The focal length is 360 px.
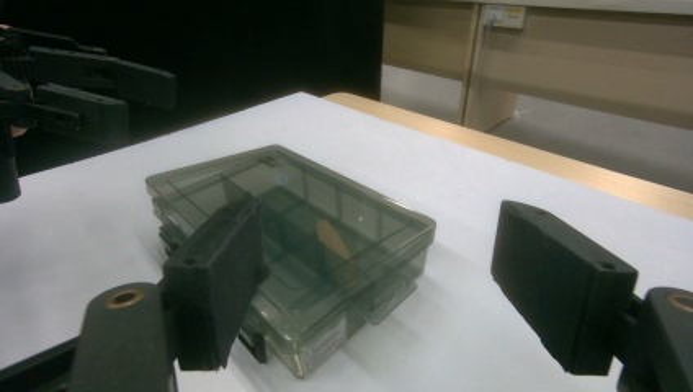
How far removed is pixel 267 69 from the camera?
978 millimetres

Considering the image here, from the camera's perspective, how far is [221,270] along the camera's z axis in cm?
7.1

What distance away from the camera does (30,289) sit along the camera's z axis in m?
0.277

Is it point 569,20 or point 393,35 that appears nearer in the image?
point 569,20

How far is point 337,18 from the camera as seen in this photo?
3.705ft

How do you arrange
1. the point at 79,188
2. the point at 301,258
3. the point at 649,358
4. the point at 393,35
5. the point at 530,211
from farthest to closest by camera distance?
1. the point at 393,35
2. the point at 79,188
3. the point at 301,258
4. the point at 530,211
5. the point at 649,358

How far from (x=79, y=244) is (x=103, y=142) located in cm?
18.7

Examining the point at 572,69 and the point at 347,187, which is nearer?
the point at 347,187

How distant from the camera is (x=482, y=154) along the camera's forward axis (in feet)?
1.427

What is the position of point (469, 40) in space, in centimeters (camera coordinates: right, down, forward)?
(55.1, -69.4, 157.1)

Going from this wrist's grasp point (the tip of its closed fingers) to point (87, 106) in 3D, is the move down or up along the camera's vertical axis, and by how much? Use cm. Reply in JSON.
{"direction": "up", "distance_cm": 5.2}

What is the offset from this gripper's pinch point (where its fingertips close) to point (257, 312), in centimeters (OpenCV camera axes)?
(-5.7, 5.7, 8.1)

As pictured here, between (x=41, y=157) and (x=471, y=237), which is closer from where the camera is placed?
(x=471, y=237)

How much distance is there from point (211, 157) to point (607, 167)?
182.0cm

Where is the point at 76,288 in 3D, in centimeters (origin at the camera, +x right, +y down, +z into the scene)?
(-21.3, 7.3, 27.8)

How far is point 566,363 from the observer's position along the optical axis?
7.2 cm

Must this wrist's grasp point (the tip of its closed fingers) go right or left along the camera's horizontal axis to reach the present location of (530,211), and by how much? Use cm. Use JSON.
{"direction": "right", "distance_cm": 3.7}

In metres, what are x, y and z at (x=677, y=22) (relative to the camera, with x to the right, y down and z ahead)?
(1.044, -0.549, 1.118)

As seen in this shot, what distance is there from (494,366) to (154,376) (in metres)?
0.216

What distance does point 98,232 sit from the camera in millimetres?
335

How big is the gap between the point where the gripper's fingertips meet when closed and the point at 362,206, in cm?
19.3

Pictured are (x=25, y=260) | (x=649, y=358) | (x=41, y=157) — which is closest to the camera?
(x=649, y=358)

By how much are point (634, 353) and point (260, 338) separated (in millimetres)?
184

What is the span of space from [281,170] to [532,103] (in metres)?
2.326

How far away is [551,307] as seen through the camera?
2.99 inches

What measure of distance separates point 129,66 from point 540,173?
1.310 ft

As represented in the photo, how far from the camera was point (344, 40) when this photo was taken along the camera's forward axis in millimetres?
1184
